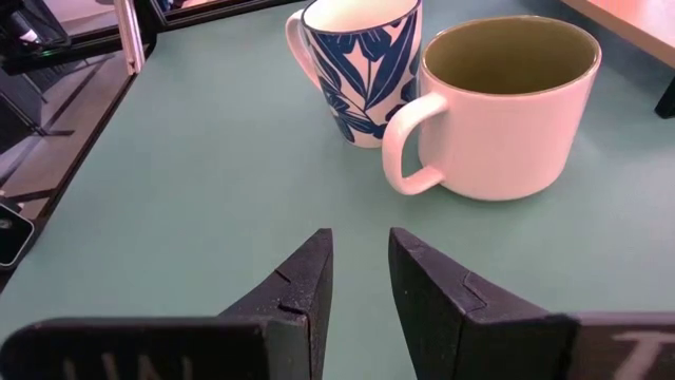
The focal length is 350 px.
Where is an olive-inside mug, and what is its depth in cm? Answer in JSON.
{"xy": [506, 106], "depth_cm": 17.4}
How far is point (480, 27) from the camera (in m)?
0.228
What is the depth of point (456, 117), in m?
0.192
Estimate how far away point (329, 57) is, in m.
0.233
